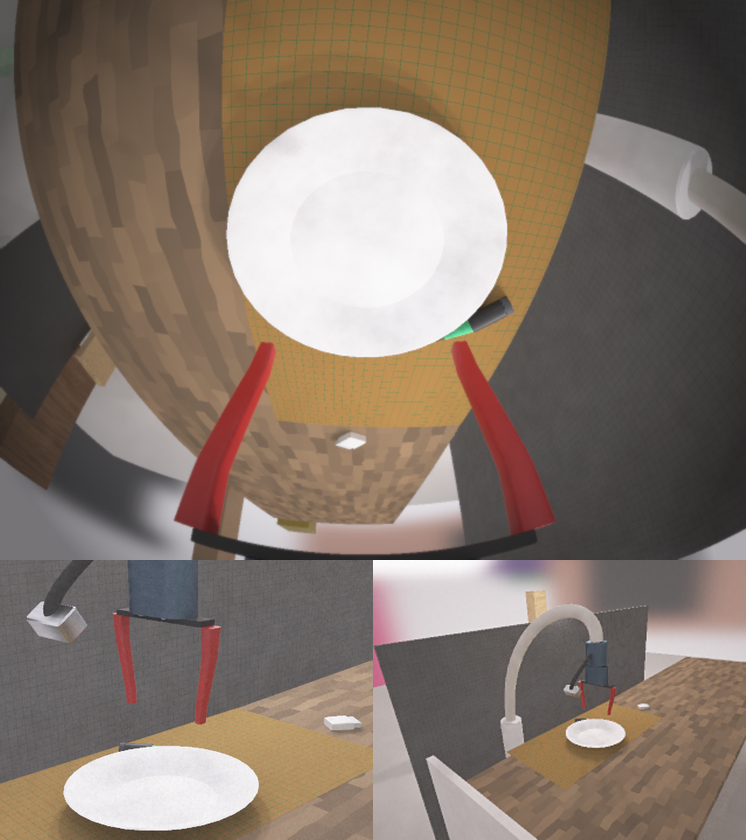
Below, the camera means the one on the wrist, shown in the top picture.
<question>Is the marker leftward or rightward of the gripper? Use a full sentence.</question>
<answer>Horizontally, the marker is offset from the gripper to the right.</answer>
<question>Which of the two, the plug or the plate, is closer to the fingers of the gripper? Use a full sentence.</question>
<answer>Of the two candidates, the plug and the plate, the one nearest the TCP is the plate.</answer>
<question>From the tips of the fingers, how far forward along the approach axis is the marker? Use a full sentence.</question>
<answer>To be level with the marker, the gripper must still advance 3.6 inches.</answer>
